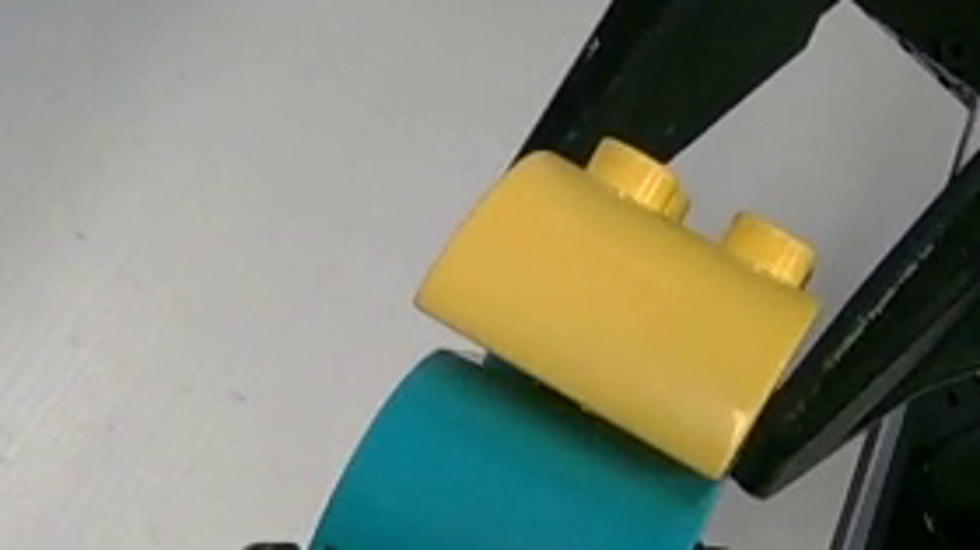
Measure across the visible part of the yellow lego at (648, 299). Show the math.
True span: about 3.0 cm
Opposite edges: (480, 203), (781, 375)
Apparent span = sqrt((781 - 480)^2 + (375 - 203)^2) = 347 px
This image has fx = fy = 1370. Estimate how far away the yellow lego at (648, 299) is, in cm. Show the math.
Depth = focal length * true span / apparent span = 1370 * 3.0 / 347 = 11.8 cm
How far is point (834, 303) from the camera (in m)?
0.592
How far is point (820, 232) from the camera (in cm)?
60.5
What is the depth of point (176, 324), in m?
0.422
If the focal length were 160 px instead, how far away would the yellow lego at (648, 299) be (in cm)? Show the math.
Depth = focal length * true span / apparent span = 160 * 3.0 / 347 = 1.4 cm
